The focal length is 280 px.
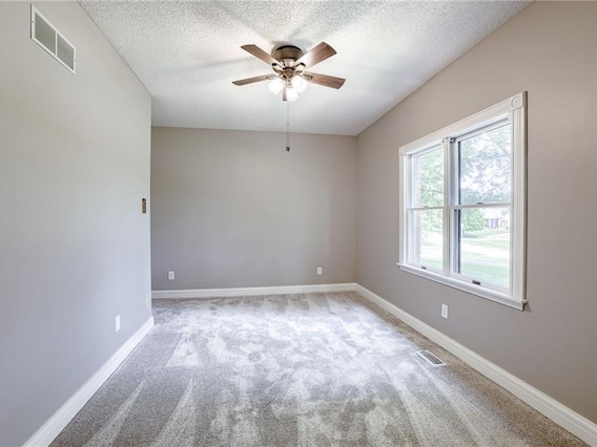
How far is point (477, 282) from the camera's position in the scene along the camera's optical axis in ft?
7.68

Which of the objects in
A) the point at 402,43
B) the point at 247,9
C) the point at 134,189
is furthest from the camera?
the point at 134,189

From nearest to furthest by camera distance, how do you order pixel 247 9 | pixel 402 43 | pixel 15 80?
pixel 15 80, pixel 247 9, pixel 402 43

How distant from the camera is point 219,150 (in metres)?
4.47

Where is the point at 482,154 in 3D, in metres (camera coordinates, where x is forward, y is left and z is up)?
(2.33, -1.53, 0.57)

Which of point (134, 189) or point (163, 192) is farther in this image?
point (163, 192)

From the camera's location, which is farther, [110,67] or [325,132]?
[325,132]

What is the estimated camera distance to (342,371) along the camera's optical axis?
2231mm

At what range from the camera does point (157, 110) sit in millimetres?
3707

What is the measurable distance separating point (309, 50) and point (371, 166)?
7.88ft

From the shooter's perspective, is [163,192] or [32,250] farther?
[163,192]

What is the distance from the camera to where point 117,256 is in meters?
2.40

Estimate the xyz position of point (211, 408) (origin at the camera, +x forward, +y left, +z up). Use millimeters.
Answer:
(1802, 550, -1179)

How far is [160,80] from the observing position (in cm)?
289

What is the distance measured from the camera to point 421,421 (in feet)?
5.51

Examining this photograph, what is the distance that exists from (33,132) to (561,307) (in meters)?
3.08

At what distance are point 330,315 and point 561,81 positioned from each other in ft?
9.88

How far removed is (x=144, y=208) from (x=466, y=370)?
10.9ft

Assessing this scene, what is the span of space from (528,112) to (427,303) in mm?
1902

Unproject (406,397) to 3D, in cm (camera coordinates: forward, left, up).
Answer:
(190, -73, -118)

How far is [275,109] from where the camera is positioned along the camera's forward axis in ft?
12.0

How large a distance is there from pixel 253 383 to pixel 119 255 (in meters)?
1.55

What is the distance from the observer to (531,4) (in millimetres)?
1803
